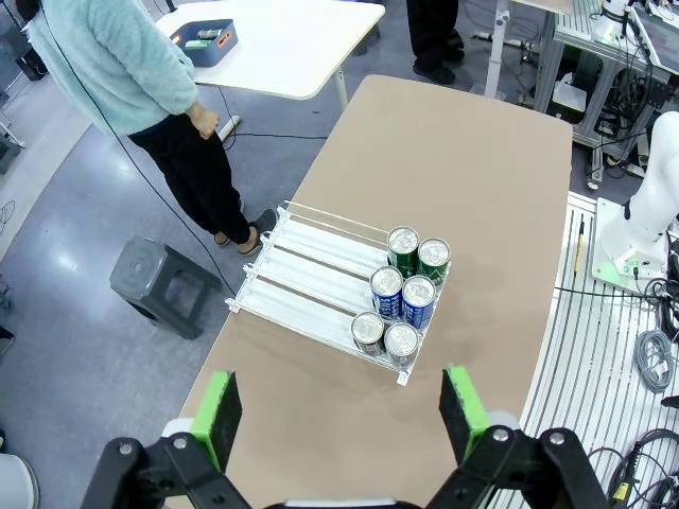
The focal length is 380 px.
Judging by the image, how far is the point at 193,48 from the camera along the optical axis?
1155 mm

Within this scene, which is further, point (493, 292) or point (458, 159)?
point (458, 159)

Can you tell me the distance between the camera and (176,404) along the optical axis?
61.47 inches

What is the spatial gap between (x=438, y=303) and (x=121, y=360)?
1.700m

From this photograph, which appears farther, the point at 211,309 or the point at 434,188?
the point at 211,309

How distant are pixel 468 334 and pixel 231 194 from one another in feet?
3.690

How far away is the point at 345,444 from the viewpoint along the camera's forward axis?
616 millimetres

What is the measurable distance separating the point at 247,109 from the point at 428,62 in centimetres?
121.0

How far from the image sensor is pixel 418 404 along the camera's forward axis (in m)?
0.629

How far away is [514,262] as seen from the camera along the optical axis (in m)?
0.715

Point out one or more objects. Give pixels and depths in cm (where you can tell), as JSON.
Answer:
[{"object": "dark stool", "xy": [169, 286]}, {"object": "dispenser", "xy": [307, 250], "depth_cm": 78.5}]

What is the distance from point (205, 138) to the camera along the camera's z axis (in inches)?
46.26

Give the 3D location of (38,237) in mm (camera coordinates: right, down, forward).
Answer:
(-2248, -154, 2201)

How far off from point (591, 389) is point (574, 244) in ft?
1.218

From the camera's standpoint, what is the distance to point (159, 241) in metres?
1.995

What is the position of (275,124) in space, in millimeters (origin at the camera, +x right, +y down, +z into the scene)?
(-414, -830, 2263)

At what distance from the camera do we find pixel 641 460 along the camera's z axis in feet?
1.918

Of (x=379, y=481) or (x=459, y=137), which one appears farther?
(x=459, y=137)
